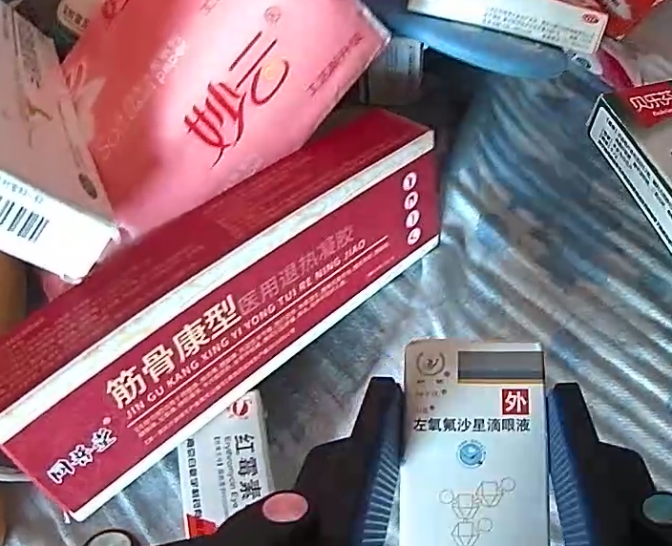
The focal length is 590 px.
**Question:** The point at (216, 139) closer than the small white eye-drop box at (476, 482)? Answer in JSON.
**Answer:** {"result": false}

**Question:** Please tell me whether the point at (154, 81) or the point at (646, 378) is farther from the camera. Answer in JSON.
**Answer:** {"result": "point at (646, 378)"}

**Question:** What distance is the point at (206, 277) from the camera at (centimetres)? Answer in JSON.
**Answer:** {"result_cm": 13.2}

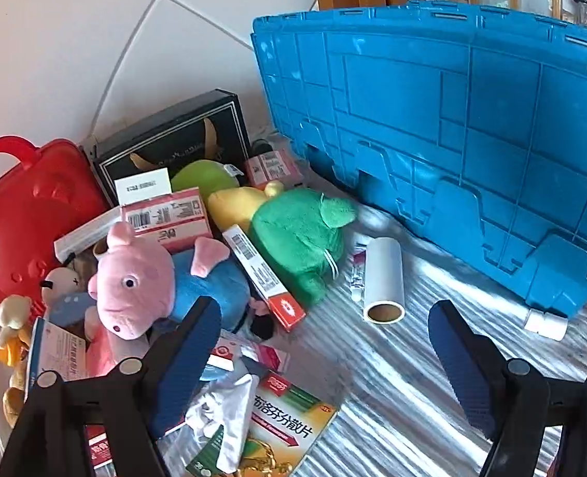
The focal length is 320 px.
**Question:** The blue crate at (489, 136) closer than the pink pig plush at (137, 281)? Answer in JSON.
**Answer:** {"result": true}

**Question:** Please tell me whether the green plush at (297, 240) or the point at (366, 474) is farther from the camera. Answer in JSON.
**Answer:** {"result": "green plush at (297, 240)"}

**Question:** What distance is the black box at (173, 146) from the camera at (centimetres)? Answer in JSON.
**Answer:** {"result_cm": 49.2}

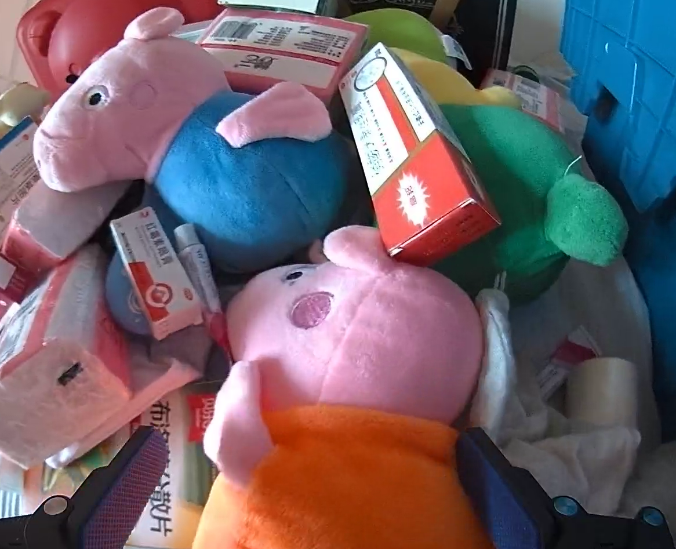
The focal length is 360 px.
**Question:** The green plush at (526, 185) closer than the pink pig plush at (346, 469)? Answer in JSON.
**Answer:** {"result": false}

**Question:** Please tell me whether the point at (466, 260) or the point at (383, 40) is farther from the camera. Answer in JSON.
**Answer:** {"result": "point at (383, 40)"}

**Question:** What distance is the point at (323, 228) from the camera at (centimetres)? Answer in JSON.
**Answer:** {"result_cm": 17.9}

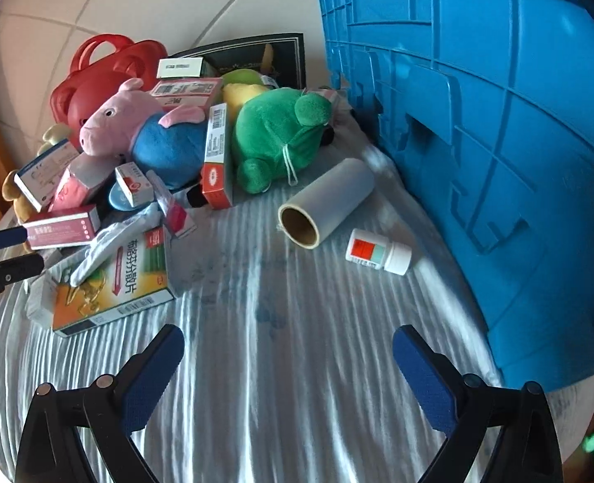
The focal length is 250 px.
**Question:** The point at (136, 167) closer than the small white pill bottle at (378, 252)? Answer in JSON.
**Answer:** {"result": false}

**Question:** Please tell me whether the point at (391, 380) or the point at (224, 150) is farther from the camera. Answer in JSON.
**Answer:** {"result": "point at (224, 150)"}

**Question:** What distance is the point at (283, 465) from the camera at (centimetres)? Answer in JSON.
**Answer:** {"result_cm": 10.2}

